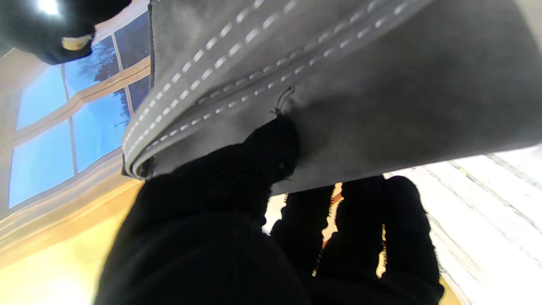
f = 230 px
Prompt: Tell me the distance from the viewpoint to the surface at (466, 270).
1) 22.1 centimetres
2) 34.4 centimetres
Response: 2) 34.4 centimetres

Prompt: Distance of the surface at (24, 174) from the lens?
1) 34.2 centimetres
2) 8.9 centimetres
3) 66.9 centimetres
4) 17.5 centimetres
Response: 3) 66.9 centimetres

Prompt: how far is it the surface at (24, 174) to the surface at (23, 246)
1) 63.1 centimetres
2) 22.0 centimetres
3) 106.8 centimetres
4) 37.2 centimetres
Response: 2) 22.0 centimetres

